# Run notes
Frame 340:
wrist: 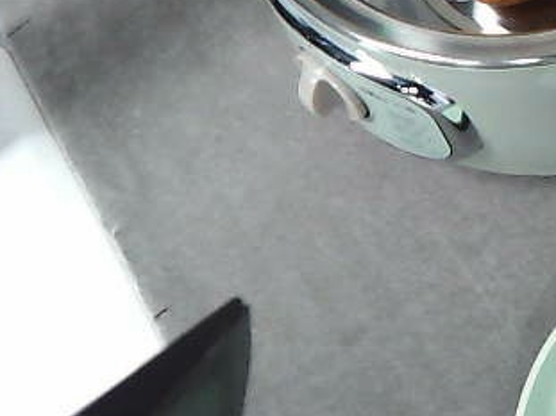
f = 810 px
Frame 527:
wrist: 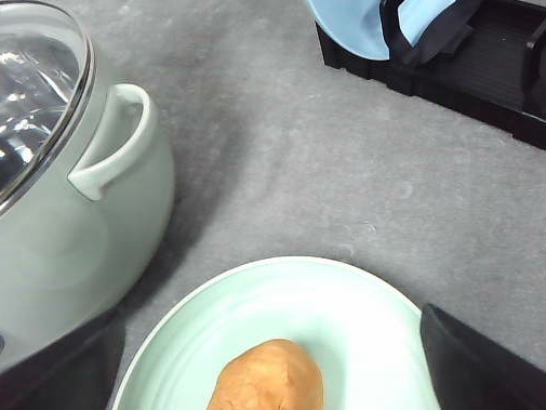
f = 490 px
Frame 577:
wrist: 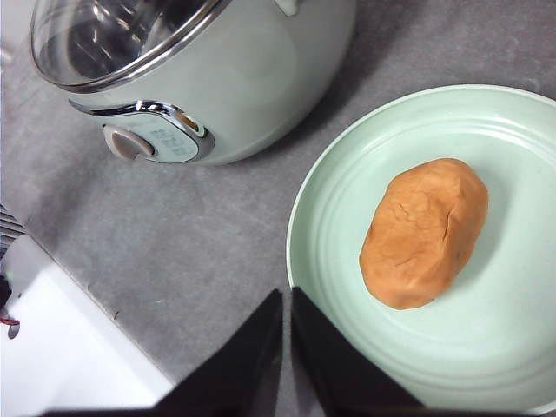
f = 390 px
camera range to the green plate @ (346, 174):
29.2 cm
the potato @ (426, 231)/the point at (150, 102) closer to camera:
the potato @ (426, 231)
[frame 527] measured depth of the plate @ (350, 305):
30.4 cm
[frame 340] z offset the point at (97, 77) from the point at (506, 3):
16.5 cm
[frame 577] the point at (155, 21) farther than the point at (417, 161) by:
13.2 cm
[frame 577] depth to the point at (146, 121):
27.0 cm
